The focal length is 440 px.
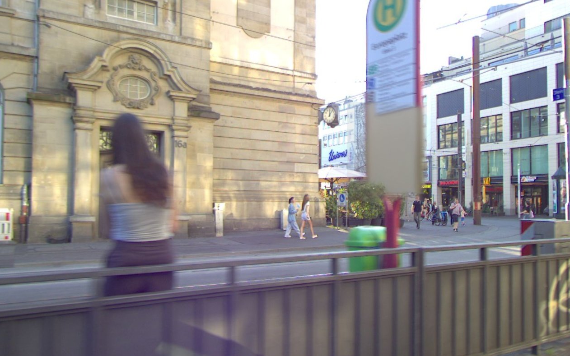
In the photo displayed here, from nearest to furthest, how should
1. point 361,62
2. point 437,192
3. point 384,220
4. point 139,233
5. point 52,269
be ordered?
point 139,233 < point 384,220 < point 361,62 < point 52,269 < point 437,192

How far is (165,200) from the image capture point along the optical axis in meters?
2.29

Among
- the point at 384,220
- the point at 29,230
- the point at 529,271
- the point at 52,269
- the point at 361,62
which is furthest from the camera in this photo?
the point at 29,230

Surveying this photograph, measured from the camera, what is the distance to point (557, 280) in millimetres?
4108

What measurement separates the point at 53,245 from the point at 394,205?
41.6 ft

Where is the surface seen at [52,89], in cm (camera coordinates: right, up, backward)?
(-797, 291, -1518)

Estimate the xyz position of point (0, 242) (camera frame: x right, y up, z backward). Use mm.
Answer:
(-9160, -2000, -14125)

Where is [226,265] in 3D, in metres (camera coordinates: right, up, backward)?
(-1.33, -1.91, -10.03)

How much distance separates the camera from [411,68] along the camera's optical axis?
307 cm

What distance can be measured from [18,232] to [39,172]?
2026 mm

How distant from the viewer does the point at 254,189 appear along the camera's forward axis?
68.2 ft

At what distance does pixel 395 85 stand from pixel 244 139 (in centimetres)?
1767

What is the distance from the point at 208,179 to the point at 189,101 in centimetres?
309

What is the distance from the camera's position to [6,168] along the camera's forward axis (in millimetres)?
14948

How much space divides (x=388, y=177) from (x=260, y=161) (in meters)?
18.0

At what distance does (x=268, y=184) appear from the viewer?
69.6 feet

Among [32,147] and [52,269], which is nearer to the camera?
[52,269]

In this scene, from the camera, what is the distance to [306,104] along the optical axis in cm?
2251

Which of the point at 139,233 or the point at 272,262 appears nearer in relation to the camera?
the point at 139,233

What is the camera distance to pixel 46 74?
1519 centimetres

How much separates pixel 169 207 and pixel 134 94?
49.9 ft

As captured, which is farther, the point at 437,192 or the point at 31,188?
the point at 437,192

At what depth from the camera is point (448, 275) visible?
8.80m
